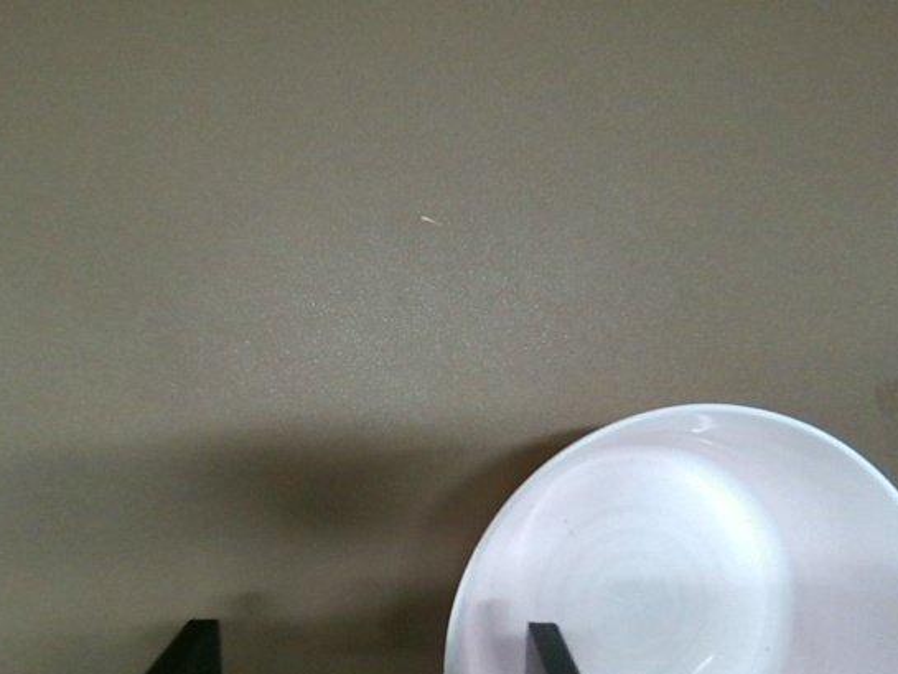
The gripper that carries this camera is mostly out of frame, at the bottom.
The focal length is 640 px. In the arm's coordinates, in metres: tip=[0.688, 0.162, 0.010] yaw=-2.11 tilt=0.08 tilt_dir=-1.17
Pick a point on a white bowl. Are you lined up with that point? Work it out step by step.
White bowl: at (729, 567)
Going straight down, the gripper lands at: (374, 620)
Offset right in the picture ≈ 0.104 m
Offset up in the picture ≈ 0.011 m
Picture right, in the arm's axes = (cos(yaw), sin(yaw)) = (cos(-2.11), sin(-2.11)) = (-0.513, -0.858)
Picture up, in the arm's axes = (-sin(yaw), cos(yaw)) = (0.858, -0.513)
Move = offset right × picture right + offset up × picture up = 0.104 × (-0.513, -0.858) + 0.011 × (0.858, -0.513) = (-0.044, -0.095) m
New position = tip + move = (0.688, 0.162) + (-0.044, -0.095) = (0.644, 0.067) m
Distance to move = √((-0.044)² + (-0.095)²) = 0.105 m
Lined up (within 0.02 m)? 0.105 ≥ 0.02, so no
